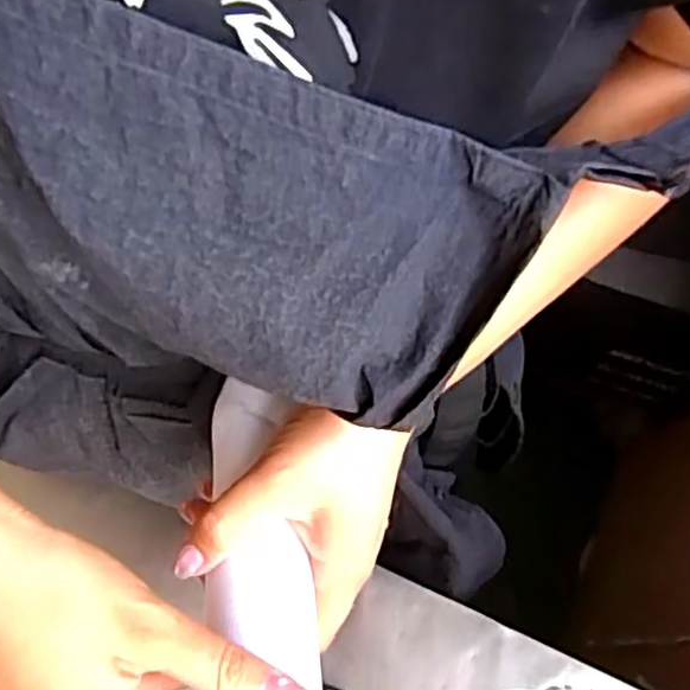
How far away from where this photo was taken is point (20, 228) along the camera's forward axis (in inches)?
9.41

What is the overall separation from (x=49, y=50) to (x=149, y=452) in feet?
0.851

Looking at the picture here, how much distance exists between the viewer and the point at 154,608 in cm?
24.6

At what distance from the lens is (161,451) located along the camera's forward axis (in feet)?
1.363

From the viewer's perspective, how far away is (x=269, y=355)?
0.829ft

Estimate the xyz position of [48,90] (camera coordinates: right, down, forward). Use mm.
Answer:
(-71, -58, 200)

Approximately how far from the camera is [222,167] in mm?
222

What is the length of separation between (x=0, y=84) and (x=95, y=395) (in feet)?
0.735

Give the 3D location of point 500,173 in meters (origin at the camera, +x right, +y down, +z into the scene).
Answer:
(0.045, -0.047, 0.247)

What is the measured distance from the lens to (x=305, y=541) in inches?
12.54

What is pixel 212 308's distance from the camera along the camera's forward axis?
0.793 feet

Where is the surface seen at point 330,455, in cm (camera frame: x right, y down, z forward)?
(-0.6, 4.6, 30.5)

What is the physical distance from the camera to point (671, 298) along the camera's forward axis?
35.91 inches

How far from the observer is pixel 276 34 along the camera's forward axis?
0.687 ft
